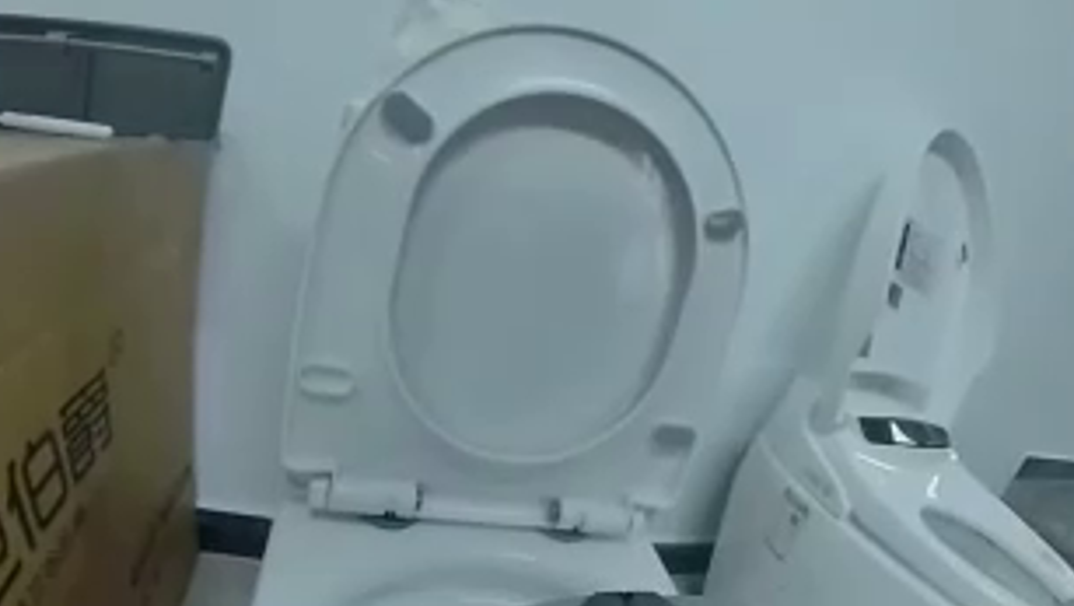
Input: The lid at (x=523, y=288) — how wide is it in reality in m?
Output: About 0.344 m.
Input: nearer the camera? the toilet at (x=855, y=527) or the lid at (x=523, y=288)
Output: The lid.
